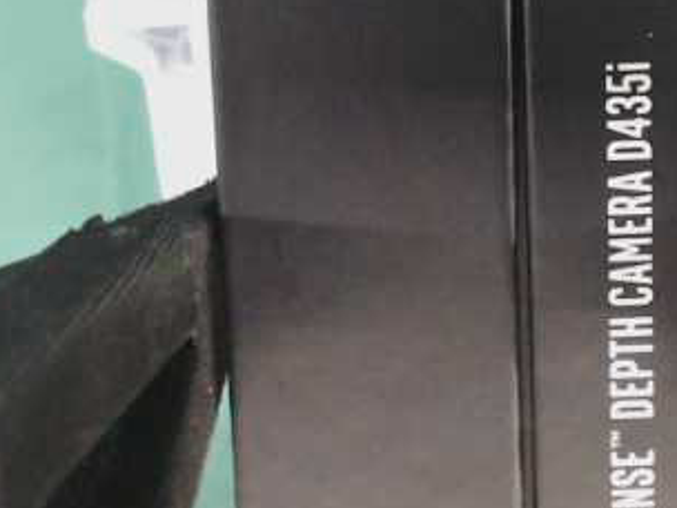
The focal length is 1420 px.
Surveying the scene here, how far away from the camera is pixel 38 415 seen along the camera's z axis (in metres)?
0.111

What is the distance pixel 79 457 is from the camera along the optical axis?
124 mm

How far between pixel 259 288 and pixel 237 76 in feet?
0.074

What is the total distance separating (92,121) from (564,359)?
35.1 centimetres

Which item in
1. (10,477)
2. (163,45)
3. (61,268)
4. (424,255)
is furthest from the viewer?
(163,45)

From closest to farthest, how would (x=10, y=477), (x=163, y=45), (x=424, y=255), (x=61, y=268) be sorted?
(x=10, y=477) < (x=61, y=268) < (x=424, y=255) < (x=163, y=45)

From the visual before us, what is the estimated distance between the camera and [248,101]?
146mm

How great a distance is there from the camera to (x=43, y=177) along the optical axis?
0.489m

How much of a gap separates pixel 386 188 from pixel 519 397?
27mm

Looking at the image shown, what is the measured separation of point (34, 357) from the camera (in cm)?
10.9

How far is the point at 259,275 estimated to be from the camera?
15.1 centimetres

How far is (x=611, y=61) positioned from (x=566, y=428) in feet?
0.132

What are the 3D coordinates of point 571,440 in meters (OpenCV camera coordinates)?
(0.025, 0.020, 0.154)

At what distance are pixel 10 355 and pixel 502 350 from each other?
0.060 m

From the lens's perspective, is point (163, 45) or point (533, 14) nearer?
point (533, 14)

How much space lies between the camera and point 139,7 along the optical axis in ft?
0.987

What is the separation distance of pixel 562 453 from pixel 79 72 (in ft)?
1.143

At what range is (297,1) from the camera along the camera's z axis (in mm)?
143

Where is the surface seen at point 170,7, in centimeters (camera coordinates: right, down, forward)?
(-3.5, -5.2, 30.0)

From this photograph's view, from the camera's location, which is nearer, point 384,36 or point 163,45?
point 384,36

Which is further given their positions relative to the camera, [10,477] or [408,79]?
[408,79]

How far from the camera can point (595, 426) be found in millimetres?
153

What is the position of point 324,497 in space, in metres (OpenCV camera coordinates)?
(-0.001, 0.026, 0.157)
